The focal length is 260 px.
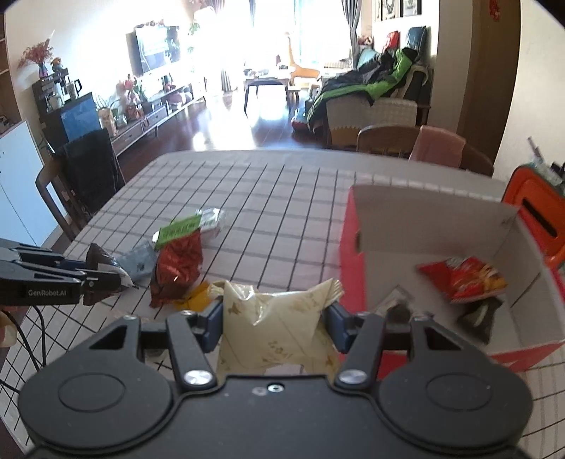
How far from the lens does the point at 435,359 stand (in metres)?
0.057

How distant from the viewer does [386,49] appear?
1.575m

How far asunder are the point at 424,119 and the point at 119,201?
208.7cm

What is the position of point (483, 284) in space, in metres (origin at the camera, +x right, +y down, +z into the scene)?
(0.250, 0.052, 0.245)

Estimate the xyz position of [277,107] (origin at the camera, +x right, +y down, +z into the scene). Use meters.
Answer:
(-0.004, -1.886, 3.392)

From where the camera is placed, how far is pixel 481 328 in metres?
0.235

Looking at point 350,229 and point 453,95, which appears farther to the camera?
point 453,95

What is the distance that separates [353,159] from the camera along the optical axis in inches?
22.54

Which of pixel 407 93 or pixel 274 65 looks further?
pixel 274 65

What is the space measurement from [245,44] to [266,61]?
1.776 ft

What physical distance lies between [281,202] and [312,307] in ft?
1.189

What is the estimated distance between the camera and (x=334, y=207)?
0.449 metres

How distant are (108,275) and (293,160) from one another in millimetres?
470

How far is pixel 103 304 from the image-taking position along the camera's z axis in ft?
1.046

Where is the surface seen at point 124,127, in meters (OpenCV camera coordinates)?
(-1.637, -1.212, 2.283)

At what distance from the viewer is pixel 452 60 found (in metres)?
1.284

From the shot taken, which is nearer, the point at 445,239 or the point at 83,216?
the point at 445,239

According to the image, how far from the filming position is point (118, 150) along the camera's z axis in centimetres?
221.2

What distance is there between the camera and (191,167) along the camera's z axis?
1.931ft

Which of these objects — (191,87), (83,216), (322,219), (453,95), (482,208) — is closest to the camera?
(482,208)

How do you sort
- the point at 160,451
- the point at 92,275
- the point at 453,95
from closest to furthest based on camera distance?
the point at 160,451 < the point at 92,275 < the point at 453,95

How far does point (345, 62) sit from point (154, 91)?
309.3 centimetres

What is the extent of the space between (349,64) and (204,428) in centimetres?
479.5
